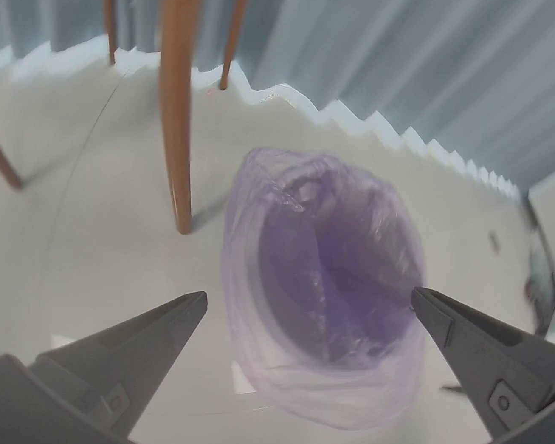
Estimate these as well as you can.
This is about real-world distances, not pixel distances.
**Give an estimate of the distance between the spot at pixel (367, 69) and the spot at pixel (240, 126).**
My estimate is 434 millimetres.

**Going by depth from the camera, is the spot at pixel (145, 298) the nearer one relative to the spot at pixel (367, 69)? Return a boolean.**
True

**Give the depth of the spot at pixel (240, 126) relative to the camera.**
I'd say 532 millimetres.

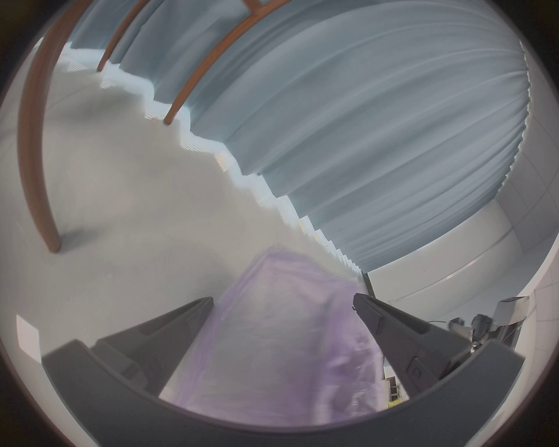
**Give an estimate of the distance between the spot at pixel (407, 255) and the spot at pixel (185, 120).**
My estimate is 2928 millimetres.

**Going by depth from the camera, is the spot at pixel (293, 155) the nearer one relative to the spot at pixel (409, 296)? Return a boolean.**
True

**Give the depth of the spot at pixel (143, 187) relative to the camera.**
I'd say 229 millimetres.

